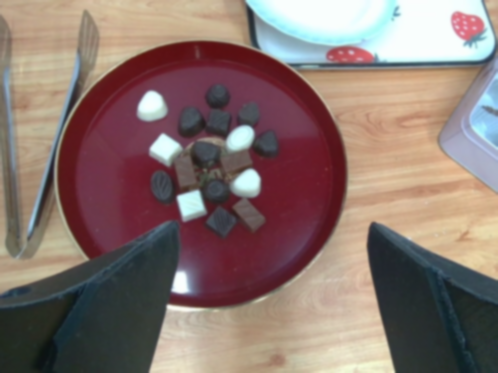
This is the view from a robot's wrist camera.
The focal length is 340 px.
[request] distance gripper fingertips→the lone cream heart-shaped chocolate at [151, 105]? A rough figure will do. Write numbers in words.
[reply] twenty-eight centimetres
